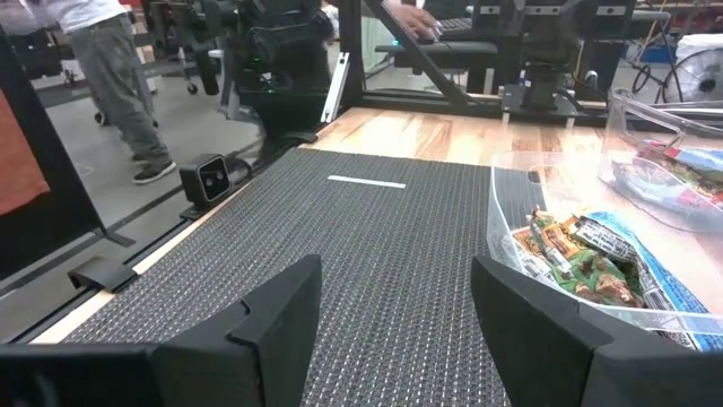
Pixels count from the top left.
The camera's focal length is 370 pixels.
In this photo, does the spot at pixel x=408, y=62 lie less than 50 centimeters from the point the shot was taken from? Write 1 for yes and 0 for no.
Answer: 0
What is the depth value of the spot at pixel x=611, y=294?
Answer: In this image, the depth of the spot at pixel x=611, y=294 is roughly 24.0 centimeters.
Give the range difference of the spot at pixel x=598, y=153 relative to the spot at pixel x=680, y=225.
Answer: How much farther the spot at pixel x=598, y=153 is than the spot at pixel x=680, y=225 from the camera: 17.2 centimeters.
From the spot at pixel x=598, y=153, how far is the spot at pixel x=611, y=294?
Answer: The spot at pixel x=598, y=153 and the spot at pixel x=611, y=294 sit about 38.7 centimeters from each other.
